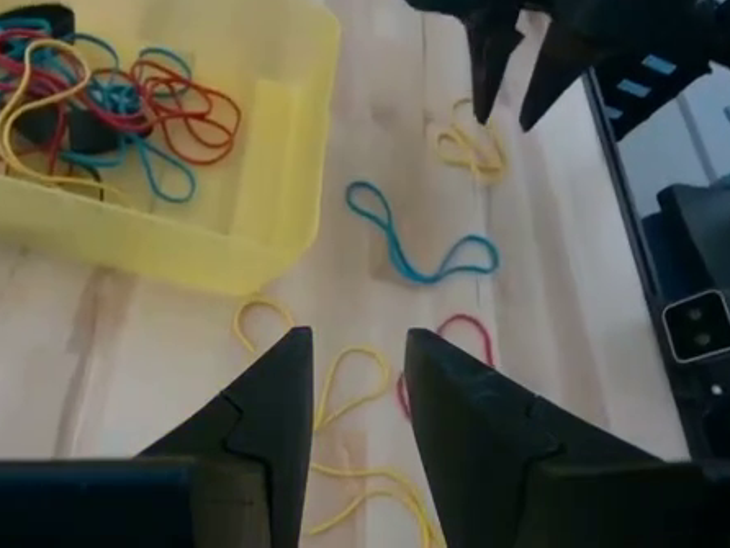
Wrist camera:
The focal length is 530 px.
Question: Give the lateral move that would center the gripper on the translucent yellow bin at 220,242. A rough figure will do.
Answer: left 5 centimeters

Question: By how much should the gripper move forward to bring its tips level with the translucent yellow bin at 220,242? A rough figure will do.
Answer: around 12 centimeters

